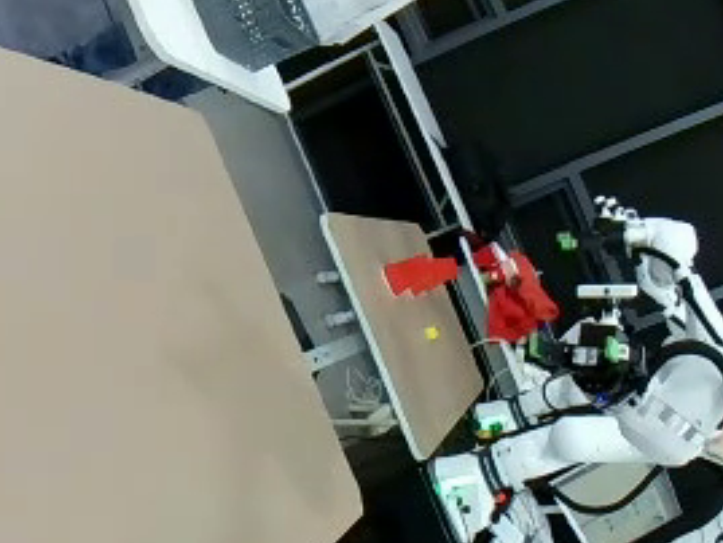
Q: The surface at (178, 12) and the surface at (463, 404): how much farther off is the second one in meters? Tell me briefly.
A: The range offset of the surface at (463, 404) beyond the surface at (178, 12) is 1.21 meters.
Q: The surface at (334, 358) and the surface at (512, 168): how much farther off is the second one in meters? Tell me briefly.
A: The range offset of the surface at (512, 168) beyond the surface at (334, 358) is 1.78 meters.
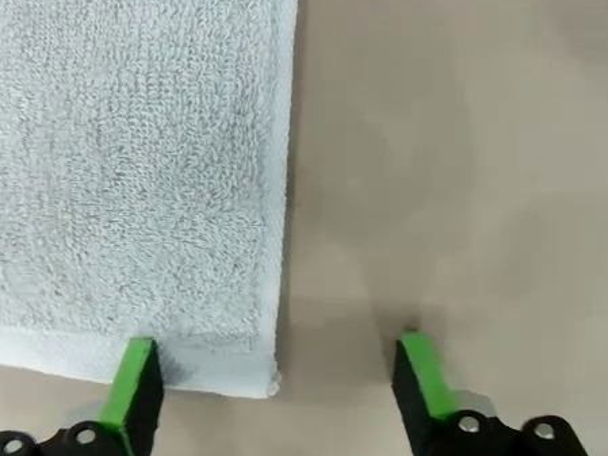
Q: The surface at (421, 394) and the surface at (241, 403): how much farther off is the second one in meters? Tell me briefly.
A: The range offset of the surface at (241, 403) beyond the surface at (421, 394) is 0.04 meters.
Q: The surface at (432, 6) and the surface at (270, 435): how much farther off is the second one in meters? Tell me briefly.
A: The range offset of the surface at (270, 435) beyond the surface at (432, 6) is 0.04 meters.
